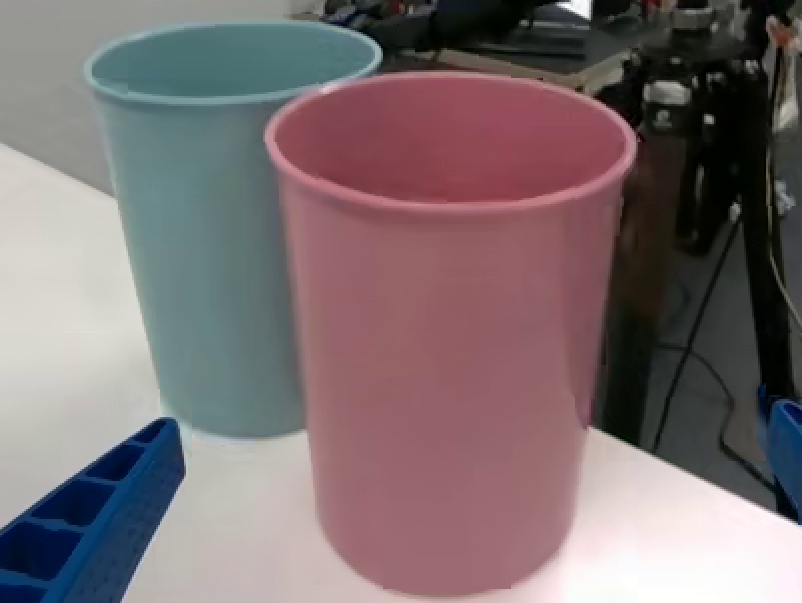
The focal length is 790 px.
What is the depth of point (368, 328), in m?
0.32
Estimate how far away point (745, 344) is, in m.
2.00
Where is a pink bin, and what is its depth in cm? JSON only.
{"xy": [449, 282], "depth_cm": 29.8}
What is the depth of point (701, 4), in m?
0.78
